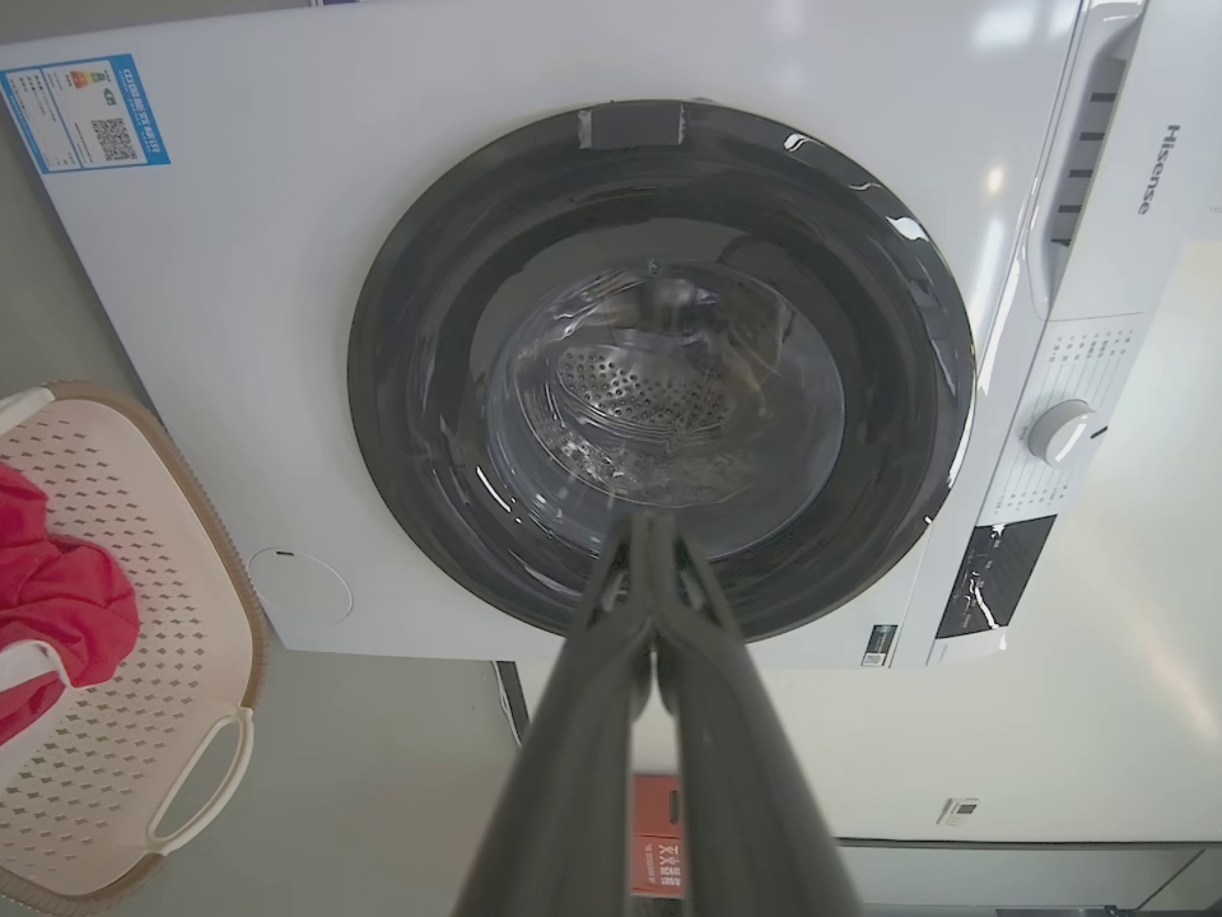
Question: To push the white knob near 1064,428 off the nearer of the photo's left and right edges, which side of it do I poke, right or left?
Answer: left

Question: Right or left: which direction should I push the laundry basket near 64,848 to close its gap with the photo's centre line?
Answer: right

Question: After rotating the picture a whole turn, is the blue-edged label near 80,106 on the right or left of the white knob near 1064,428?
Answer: left

